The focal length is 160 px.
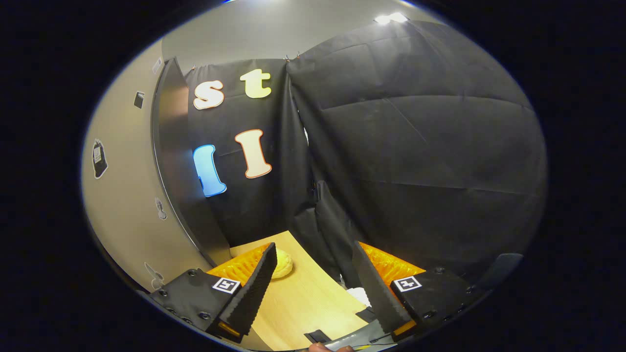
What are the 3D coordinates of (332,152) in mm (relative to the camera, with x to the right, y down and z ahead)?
(88, -145, 727)

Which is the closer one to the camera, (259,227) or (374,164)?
(374,164)

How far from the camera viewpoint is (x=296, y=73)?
0.74 m

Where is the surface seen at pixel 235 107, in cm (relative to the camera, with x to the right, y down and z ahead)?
(-42.3, -44.1, 68.5)

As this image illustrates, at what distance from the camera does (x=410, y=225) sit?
0.52 m

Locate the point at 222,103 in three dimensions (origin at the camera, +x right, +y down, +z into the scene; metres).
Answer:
(-0.489, -0.463, 0.635)

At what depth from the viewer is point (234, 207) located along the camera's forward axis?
754 millimetres

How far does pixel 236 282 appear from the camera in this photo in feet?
0.22

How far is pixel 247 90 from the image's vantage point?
700 mm

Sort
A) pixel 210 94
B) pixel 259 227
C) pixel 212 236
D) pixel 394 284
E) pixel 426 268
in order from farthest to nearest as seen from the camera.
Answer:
pixel 259 227 → pixel 210 94 → pixel 426 268 → pixel 212 236 → pixel 394 284

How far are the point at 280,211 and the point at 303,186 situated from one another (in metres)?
0.23

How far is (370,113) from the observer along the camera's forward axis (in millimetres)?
519

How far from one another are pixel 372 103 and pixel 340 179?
41.5cm

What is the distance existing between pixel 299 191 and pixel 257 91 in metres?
0.73

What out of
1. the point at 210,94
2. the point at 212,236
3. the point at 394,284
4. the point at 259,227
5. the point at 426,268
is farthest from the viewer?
the point at 259,227

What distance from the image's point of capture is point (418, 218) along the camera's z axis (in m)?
0.48

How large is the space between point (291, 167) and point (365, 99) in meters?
0.58

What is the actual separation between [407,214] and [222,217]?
881mm

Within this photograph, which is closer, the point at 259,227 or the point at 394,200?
the point at 394,200

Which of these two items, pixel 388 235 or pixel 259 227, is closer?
pixel 388 235

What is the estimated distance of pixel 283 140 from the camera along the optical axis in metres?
0.87

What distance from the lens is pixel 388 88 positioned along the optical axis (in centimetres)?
43.1

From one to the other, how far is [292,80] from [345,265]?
55.17 inches
